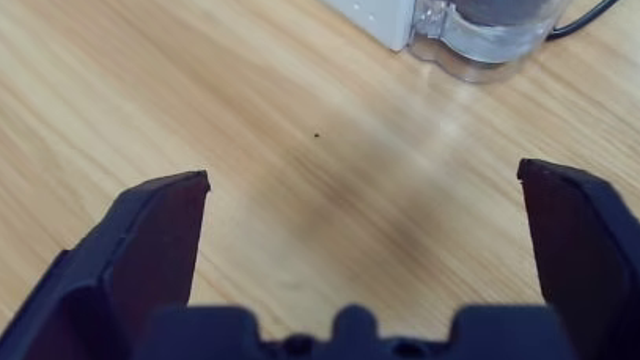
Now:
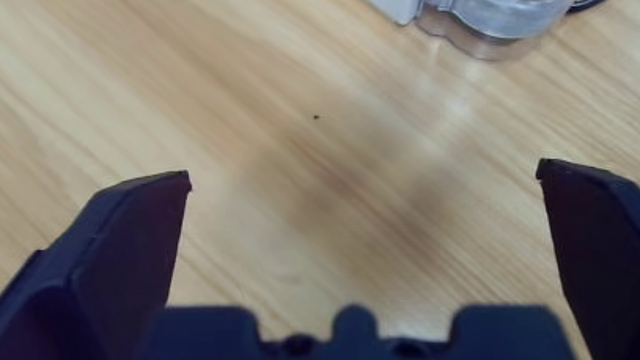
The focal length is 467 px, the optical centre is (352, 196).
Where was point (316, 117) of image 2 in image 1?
[317, 135]
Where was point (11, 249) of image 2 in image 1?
[30, 259]
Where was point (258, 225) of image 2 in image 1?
[262, 236]
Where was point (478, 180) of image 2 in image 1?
[468, 193]
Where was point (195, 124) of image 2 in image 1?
[204, 143]
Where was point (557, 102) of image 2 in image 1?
[540, 121]
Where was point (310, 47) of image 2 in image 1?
[311, 72]
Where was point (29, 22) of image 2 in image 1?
[51, 50]
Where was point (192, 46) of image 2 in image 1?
[202, 71]
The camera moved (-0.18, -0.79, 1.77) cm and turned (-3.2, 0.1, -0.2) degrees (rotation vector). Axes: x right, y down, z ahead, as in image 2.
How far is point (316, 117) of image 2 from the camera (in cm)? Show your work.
Match in image 1: (317, 135)
Lens distortion: small
Without the rotation = (317, 135) rotated by (3.2, -0.1, 0.2) degrees = (316, 108)
Shift in y = 108 - 117 = -9 px, too small to triangulate
Estimated depth ≈ 26.6 cm
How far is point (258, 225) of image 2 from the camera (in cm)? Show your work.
Match in image 1: (262, 236)
Lens distortion: small
Without the rotation = (262, 236) rotated by (3.2, -0.1, 0.2) degrees = (261, 210)
Shift in y = 210 - 225 = -15 px
Pixels from centre = 210 - 196 = 14 px
Depth = (focal length * move down - pixels from centre * move ahead) / shift = (467 * (-0.79) - 14 * 1.77) / (-15) = (-368.93 - 24.78) / (-15) = -393.71 / (-15) = 26.2 cm
